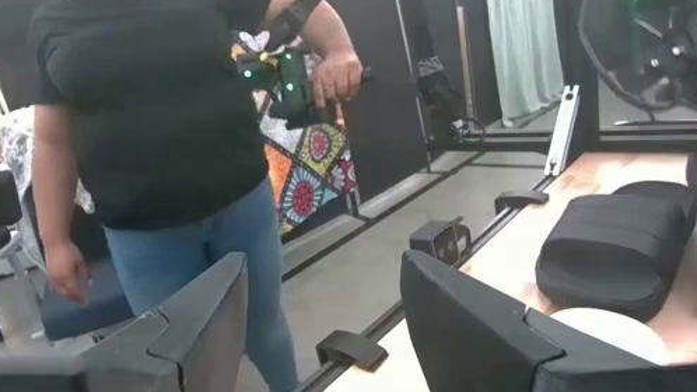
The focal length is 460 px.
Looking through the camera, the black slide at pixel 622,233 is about 375 mm away.
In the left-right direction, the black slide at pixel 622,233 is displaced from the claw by 272 mm right.
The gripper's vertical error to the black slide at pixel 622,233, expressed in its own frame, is 111 mm down.
